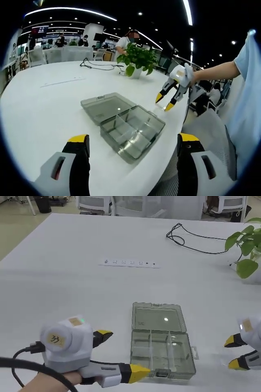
Which of the box at column 130, row 130 and the surface at column 191, row 127 is at the front, depth-wise?
A. the surface at column 191, row 127
B. the box at column 130, row 130
=> B. the box at column 130, row 130
I want to know how far the surface at column 83, row 71 is from the camera.
A. 30 centimeters
B. 57 centimeters
=> B. 57 centimeters
is the surface at column 110, row 70 nearer to camera compared to the surface at column 91, row 162
A. Yes
B. No
=> B. No
